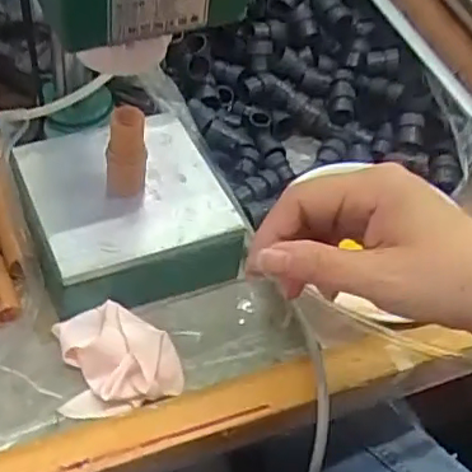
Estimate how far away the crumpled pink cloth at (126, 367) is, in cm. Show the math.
Opposite edges: (62, 359), (181, 360)
Real span ≈ 7.1 cm
Span in pixels = √((181 − 62)² + (360 − 359)²) = 119 px
Focal length ≈ 710 px
Distance from the camera = focal length × real span / span in pixels = 710 × 7.1 / 119 = 42.4 cm
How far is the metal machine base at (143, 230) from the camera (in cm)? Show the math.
Opposite edges: (38, 260), (237, 208)
Real span ≈ 13.7 cm
Span in pixels = √((237 − 38)² + (260 − 208)²) = 206 px
Distance from the camera = focal length × real span / span in pixels = 710 × 13.7 / 206 = 47.2 cm
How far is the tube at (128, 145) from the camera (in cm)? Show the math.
Opposite edges: (126, 104), (126, 198)
Real span ≈ 5.8 cm
Span in pixels = 198 − 104 = 94 px
Distance from the camera = focal length × real span / span in pixels = 710 × 5.8 / 94 = 43.8 cm
